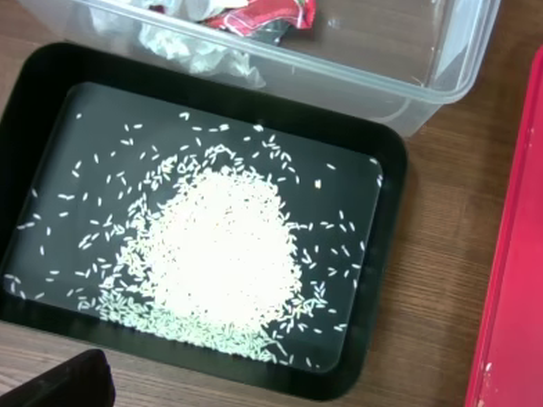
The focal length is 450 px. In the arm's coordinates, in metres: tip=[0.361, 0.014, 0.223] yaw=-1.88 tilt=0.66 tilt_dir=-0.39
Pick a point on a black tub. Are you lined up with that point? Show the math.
Black tub: at (87, 93)
Going straight down, the gripper lands at: (311, 325)
Offset right in the image: about -0.175 m
Offset up in the image: about 0.171 m
Image right, in the arm's axes = (cos(yaw), sin(yaw)) = (cos(-1.88), sin(-1.88)) = (-0.304, -0.953)
Image up, in the arm's axes = (-sin(yaw), cos(yaw)) = (0.953, -0.304)
Move = offset right * image right + offset up * image up = -0.175 * (-0.304, -0.953) + 0.171 * (0.953, -0.304) = (0.216, 0.115) m
New position = tip + move = (0.361, 0.014) + (0.216, 0.115) = (0.577, 0.129) m
Distance to move = sqrt(0.216^2 + 0.115^2) = 0.245 m
Lined up (within 0.02 m)? 0.245 >= 0.02, so no
